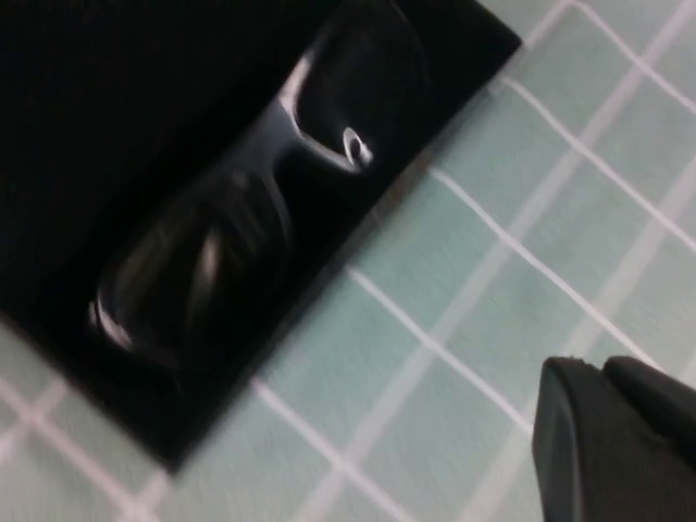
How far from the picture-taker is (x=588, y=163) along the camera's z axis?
220mm

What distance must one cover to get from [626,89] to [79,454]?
0.21 metres

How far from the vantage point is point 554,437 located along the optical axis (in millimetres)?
86

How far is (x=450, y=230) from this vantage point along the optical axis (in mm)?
207

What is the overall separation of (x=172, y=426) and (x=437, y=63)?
13.9cm

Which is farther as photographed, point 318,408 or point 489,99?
point 489,99

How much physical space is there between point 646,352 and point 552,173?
0.210 ft

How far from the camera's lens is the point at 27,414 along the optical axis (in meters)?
0.18

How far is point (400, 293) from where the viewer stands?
7.87 inches

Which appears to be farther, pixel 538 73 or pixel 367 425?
pixel 538 73

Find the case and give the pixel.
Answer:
(88, 131)

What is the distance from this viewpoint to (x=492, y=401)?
195 mm

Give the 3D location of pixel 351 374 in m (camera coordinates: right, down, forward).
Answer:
(0.002, 0.030, 0.192)

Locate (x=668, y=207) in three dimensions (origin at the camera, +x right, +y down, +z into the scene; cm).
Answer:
(10.7, -2.1, 22.0)

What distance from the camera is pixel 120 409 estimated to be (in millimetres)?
180

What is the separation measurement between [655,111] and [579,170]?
0.04 meters

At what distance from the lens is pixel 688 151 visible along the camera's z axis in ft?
0.74

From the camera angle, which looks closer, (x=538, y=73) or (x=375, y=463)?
(x=375, y=463)
